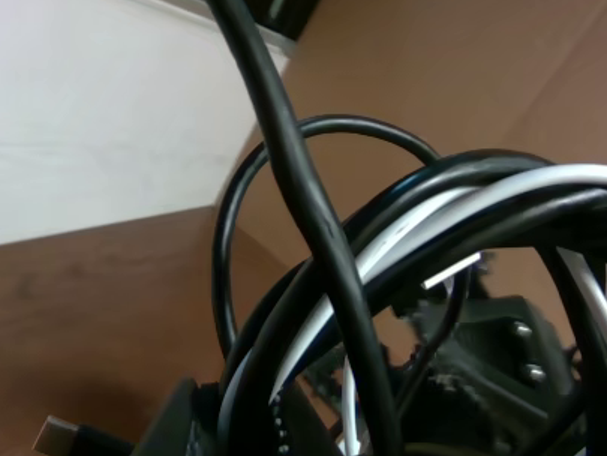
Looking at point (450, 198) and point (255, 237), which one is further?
point (255, 237)

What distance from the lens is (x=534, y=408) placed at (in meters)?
0.221

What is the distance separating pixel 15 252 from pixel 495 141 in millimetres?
763

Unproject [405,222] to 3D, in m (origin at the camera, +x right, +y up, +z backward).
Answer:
(0.018, 0.001, -0.093)

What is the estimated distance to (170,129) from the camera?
2.550 feet

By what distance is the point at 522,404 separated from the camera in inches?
8.71

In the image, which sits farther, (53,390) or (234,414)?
(53,390)

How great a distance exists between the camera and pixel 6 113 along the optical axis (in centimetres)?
49.8

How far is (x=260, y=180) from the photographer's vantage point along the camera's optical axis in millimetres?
1037

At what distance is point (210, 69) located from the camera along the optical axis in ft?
2.537

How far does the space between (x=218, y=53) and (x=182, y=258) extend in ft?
1.145

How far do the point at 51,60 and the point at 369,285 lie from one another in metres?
0.545

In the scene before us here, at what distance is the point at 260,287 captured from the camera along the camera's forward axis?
2.978 feet

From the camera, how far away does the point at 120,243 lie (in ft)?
2.525

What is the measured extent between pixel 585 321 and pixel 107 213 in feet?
2.490

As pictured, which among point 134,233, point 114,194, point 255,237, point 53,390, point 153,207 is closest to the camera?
point 53,390

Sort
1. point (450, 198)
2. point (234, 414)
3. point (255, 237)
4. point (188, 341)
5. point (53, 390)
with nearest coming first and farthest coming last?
point (234, 414) < point (450, 198) < point (53, 390) < point (188, 341) < point (255, 237)

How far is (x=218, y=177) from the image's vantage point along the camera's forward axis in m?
1.031

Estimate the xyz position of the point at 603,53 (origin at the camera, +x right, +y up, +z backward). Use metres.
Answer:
(0.436, 0.257, -0.779)

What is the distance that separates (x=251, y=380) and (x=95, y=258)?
692mm

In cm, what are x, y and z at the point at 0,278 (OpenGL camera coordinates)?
(-37.7, -6.3, -56.1)
